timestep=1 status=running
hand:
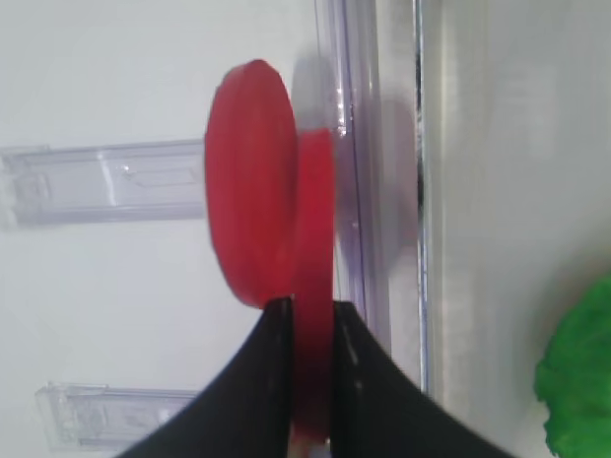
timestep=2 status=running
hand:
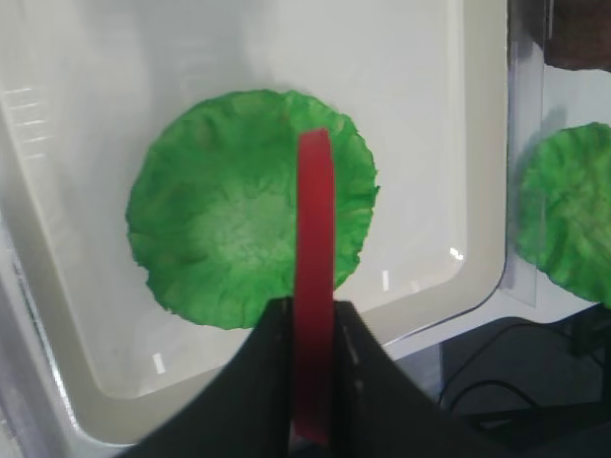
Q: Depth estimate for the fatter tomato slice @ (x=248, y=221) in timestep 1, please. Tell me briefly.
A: The depth is 128 millimeters.
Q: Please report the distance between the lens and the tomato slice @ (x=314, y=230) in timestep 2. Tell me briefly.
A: Around 99 millimeters.
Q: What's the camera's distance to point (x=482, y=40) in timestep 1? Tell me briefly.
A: Close to 172 millimeters.
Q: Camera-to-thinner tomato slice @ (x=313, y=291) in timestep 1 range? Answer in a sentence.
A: The camera is 99 millimeters from the thinner tomato slice @ (x=313, y=291) in timestep 1.
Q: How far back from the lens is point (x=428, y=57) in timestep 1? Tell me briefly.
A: Estimated at 177 millimeters.
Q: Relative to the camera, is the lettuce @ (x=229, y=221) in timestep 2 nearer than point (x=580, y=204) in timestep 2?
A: yes
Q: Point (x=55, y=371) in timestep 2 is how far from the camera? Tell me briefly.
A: Point (x=55, y=371) in timestep 2 sits about 237 millimeters away.
